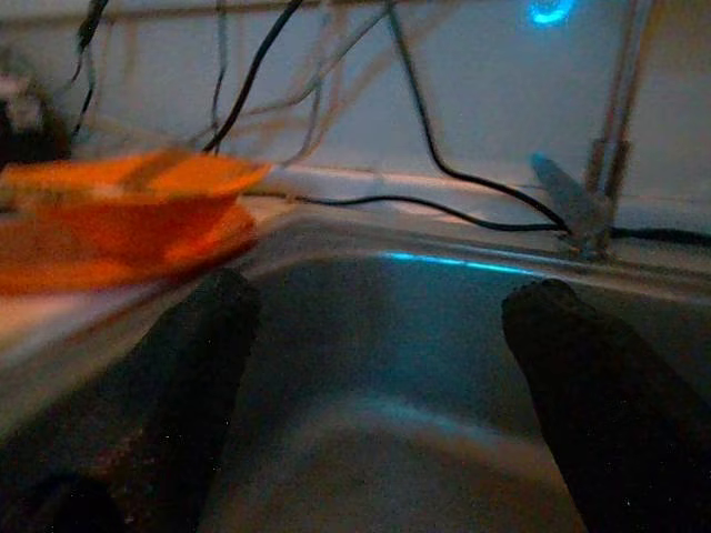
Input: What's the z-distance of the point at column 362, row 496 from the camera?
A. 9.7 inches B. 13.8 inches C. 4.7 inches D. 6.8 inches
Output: B
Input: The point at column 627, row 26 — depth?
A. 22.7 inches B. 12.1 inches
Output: B
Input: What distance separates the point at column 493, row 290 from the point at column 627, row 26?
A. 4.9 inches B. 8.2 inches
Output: B
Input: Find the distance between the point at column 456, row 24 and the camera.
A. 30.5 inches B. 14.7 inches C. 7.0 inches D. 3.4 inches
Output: B
